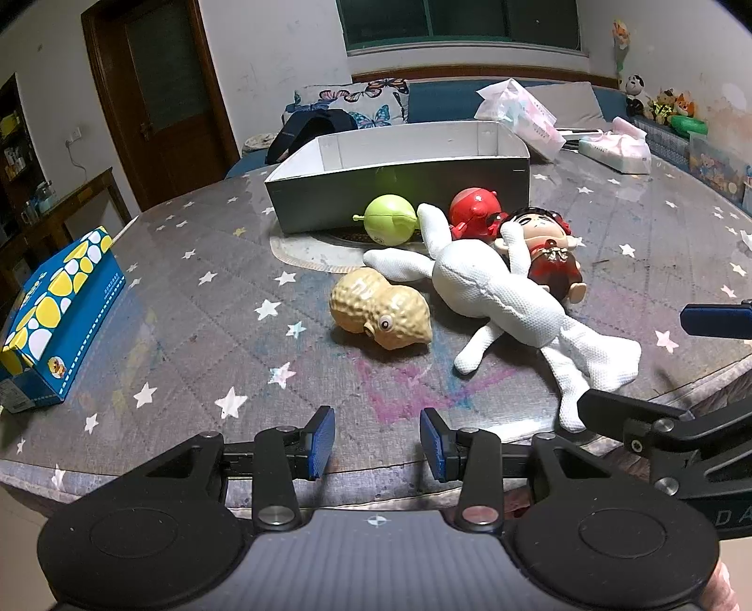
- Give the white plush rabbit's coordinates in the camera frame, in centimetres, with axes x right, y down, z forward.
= (5.8, -3.3, 21.2)
